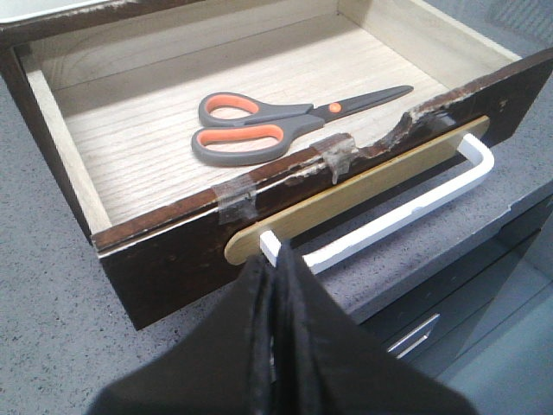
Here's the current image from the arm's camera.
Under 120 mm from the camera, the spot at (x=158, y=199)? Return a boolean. False
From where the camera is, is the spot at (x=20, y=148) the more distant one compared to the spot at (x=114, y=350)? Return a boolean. True
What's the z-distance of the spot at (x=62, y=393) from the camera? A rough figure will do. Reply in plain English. The spot at (x=62, y=393) sits 308 mm from the camera.
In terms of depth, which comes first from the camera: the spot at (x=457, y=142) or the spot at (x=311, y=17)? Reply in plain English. Between the spot at (x=311, y=17) and the spot at (x=457, y=142), the nearer to the camera turns out to be the spot at (x=457, y=142).
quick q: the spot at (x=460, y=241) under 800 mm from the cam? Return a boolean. True
